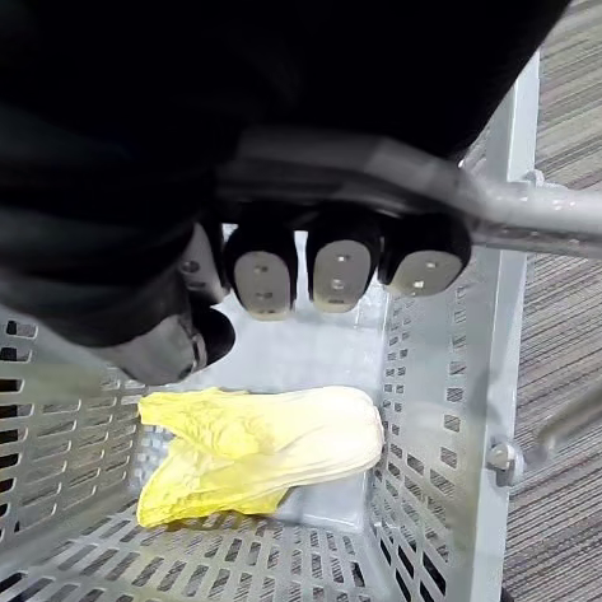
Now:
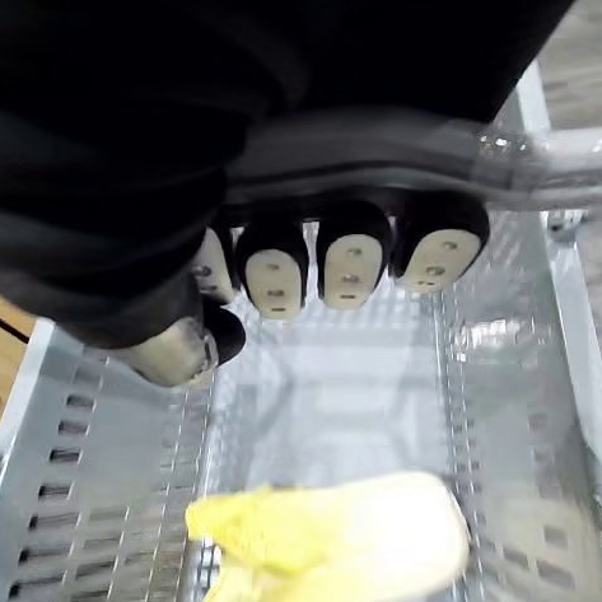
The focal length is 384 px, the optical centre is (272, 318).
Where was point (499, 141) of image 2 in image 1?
moved
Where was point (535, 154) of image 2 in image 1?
moved
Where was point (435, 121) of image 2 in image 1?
on the gripper
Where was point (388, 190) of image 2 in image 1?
on the gripper
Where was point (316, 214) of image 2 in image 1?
on the gripper
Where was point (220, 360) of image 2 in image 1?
on the gripper
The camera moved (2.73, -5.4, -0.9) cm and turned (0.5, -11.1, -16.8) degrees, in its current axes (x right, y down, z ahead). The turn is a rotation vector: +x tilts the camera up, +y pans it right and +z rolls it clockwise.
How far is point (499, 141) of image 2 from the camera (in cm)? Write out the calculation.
Match in image 1: it moved, so can't triangulate
Depth by eye ≈ 7.0 cm
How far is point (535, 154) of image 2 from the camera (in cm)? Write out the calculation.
Match in image 1: it moved, so can't triangulate
Depth by eye ≈ 7.1 cm
